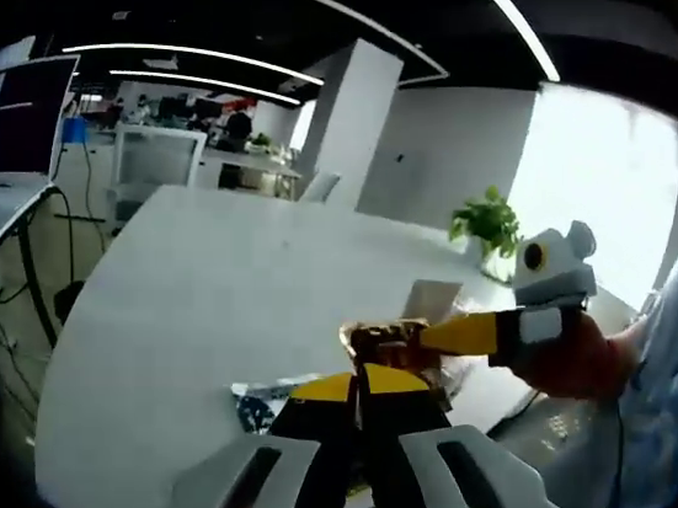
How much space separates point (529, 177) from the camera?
1.956 meters

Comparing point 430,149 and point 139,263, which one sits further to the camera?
point 430,149

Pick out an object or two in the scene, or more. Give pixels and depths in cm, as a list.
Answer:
- shiny brown foil sachet (380, 341): 14.0 cm
- pale tube (432, 299): 20.5 cm
- green potted plant (489, 220): 105.0 cm
- white table (191, 287): 39.2 cm
- flat dark packet (252, 407): 23.1 cm

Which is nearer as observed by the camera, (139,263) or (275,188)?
(139,263)

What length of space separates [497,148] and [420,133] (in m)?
1.228

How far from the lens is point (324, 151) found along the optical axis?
2.813 m

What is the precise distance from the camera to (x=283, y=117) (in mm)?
5046

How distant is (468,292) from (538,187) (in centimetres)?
197.8

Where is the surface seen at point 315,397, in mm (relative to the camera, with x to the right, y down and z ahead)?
(-9, 50, 82)

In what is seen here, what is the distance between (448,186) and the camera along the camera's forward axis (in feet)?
9.313

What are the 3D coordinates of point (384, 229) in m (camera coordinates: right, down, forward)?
(0.217, -0.118, 1.233)

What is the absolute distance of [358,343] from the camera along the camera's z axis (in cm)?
13.0

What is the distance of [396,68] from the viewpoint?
2.657 metres

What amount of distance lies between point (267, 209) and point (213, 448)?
2.906ft

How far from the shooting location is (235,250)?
576 mm

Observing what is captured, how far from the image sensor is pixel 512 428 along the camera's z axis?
0.245 meters

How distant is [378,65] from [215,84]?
3757 mm
